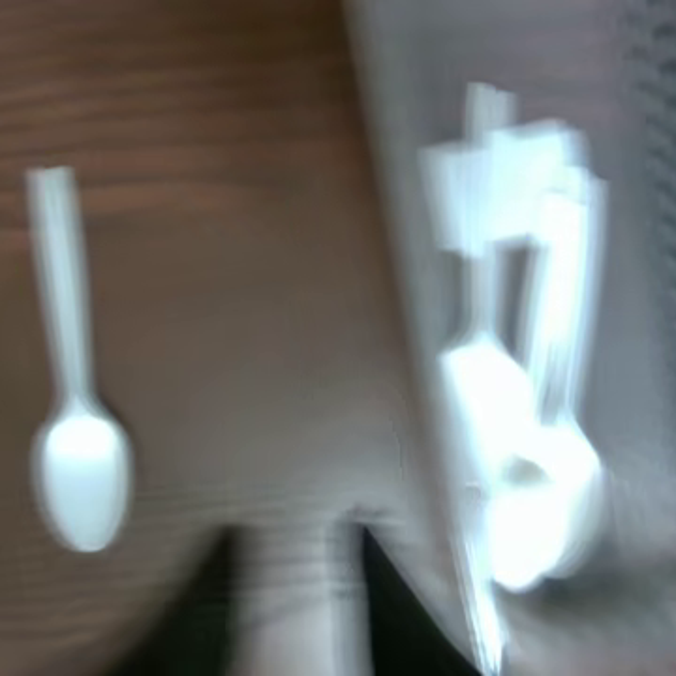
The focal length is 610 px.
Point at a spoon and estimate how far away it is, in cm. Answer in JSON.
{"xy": [83, 447], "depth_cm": 27.7}
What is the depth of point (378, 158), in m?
0.264
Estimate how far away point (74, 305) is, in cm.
27.4
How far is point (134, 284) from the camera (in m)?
0.273
